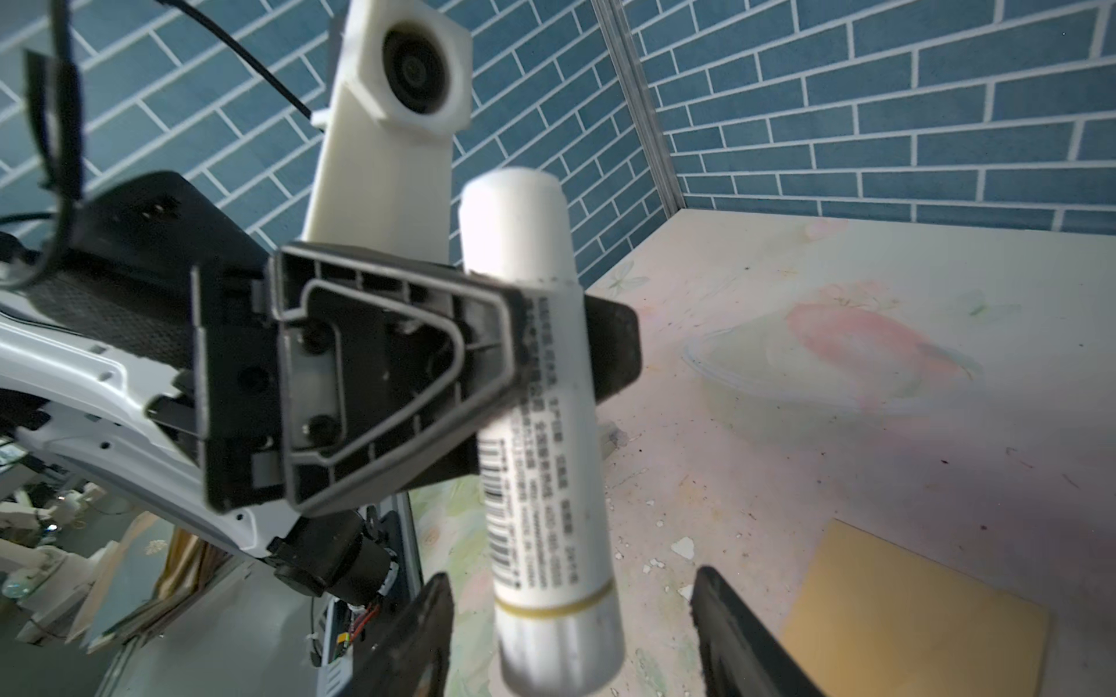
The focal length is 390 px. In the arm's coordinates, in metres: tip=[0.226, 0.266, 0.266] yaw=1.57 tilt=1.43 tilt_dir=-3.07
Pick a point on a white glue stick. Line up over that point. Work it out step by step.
White glue stick: pixel (544, 501)
Going straight down, the gripper lands at: (563, 590)
Gap right in the picture ≈ 0.011 m (as if seen from straight overhead; perspective puts the point's pixel left of the landing spot)
Gap up in the picture ≈ 0.000 m
Picture right, in the arm's axes = (cos(yaw), sin(yaw)) = (cos(1.57), sin(1.57)) = (0.001, 1.000)
Picture up, in the arm's axes = (-sin(yaw), cos(yaw)) = (-1.000, 0.001)
Move = gap right × picture right + gap up × picture up = 0.011 × (0.001, 1.000) + 0.000 × (-1.000, 0.001) = (0.000, 0.011) m
New position = tip + move = (0.226, 0.266) + (0.000, 0.011) = (0.226, 0.277) m
Distance to move = √(0.000² + 0.011²) = 0.011 m
Lined up before moving (within 0.02 m)? 0.011 < 0.02, so yes
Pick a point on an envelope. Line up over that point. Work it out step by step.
Envelope: pixel (905, 609)
Going straight down, the gripper lands at: (563, 590)
Gap right in the picture ≈ 0.118 m
Gap up in the picture ≈ 0.070 m (as if seen from straight overhead; perspective puts the point's pixel below the landing spot)
Picture right, in the arm's axes = (cos(yaw), sin(yaw)) = (cos(1.57), sin(1.57)) = (0.001, 1.000)
Picture up, in the arm's axes = (-sin(yaw), cos(yaw)) = (-1.000, 0.001)
Move = gap right × picture right + gap up × picture up = 0.118 × (0.001, 1.000) + 0.070 × (-1.000, 0.001) = (-0.070, 0.118) m
New position = tip + move = (0.226, 0.266) + (-0.070, 0.118) = (0.156, 0.384) m
Distance to move = √((-0.070)² + 0.118²) = 0.137 m
Lined up before moving (within 0.02 m)? 0.137 ≥ 0.02, so no
